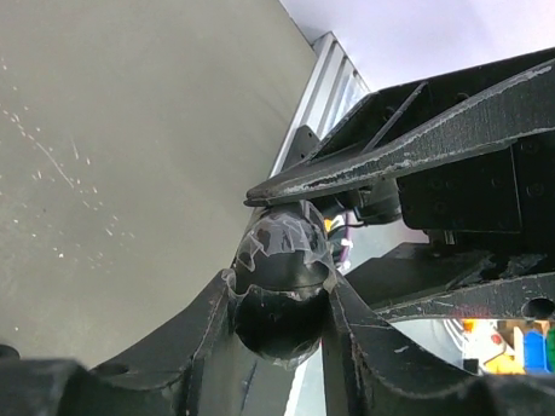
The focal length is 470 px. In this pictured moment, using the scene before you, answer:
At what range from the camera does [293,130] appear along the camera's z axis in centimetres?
57.7

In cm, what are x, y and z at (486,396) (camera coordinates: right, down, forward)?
(1.5, 1.3, 3.3)

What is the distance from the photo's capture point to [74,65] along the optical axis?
36.5cm

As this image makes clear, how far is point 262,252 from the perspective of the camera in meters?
0.116

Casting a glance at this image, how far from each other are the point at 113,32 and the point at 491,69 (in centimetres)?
33.8

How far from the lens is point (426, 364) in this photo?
0.074 m

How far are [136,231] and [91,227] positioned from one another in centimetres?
3.8

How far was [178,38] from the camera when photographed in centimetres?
46.4

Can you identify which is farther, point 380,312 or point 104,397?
point 380,312

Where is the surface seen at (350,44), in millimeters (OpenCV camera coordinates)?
(112, -252, 734)

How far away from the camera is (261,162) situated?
0.516 metres

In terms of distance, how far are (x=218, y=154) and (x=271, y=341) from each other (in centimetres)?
38.8

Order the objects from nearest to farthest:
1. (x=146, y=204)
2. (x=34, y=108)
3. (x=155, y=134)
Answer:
(x=34, y=108), (x=146, y=204), (x=155, y=134)

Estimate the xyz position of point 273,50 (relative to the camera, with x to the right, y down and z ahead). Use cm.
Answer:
(-0.4, -19.5, 59.0)

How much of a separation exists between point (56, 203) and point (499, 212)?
28.5cm

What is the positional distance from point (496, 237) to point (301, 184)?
68mm

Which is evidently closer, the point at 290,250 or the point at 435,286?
the point at 290,250

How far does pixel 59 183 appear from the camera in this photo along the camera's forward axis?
0.332 meters

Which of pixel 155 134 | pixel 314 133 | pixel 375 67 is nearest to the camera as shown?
pixel 155 134

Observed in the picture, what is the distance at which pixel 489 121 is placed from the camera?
0.132 metres

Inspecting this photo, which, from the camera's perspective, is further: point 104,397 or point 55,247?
point 55,247

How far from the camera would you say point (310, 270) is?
0.375ft
